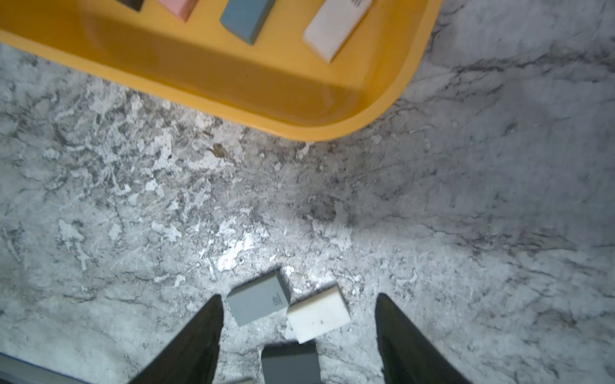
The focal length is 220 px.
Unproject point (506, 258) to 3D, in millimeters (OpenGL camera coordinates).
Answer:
(153, -49, -158)

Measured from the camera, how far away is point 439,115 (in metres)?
0.156

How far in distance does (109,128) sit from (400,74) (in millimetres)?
217

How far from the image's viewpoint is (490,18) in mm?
148

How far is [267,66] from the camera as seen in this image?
16.0cm

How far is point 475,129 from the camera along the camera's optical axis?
154mm

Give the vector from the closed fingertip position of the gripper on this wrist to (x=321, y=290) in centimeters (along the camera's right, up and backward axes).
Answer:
(1.6, -2.7, -7.7)

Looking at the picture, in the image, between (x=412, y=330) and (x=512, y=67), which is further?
(x=512, y=67)

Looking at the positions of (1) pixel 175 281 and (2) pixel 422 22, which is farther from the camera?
(1) pixel 175 281

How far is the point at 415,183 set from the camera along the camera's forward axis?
6.30 inches

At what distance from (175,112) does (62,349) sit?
0.744 ft

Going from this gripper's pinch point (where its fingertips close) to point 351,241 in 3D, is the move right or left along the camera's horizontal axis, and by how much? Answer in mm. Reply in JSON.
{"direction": "right", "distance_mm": 40}

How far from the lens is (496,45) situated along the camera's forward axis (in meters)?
0.149

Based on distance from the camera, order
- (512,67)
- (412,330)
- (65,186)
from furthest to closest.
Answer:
(65,186), (512,67), (412,330)

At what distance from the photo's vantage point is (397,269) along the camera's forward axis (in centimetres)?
16.6

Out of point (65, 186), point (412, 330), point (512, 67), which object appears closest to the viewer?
point (412, 330)

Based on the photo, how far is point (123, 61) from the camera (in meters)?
0.167

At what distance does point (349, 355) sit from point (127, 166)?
0.760 feet

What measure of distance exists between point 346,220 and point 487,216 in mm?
102

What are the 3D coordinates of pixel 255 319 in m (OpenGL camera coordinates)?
(-0.035, -0.098, -0.170)

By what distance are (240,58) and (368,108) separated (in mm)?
115

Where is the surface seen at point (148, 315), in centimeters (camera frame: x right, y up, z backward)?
(-13.0, -10.3, -18.5)

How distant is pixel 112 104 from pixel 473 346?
0.336m

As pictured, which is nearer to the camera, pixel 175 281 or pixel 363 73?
pixel 363 73

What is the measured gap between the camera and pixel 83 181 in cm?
18.2

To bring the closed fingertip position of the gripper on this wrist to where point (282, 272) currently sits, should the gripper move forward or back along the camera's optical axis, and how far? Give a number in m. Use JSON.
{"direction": "forward", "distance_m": 0.079}

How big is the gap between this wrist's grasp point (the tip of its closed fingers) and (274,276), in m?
0.075
